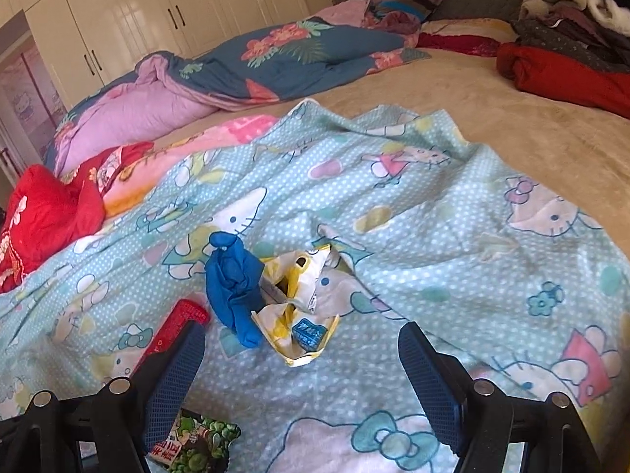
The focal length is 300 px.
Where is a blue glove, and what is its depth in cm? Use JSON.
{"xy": [232, 270], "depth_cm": 18.7}
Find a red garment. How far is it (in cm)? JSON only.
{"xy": [469, 44], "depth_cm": 73.7}
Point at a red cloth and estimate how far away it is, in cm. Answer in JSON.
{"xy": [49, 213], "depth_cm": 42.2}
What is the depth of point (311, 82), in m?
0.69
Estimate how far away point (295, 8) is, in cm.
214.9
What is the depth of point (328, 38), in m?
0.68
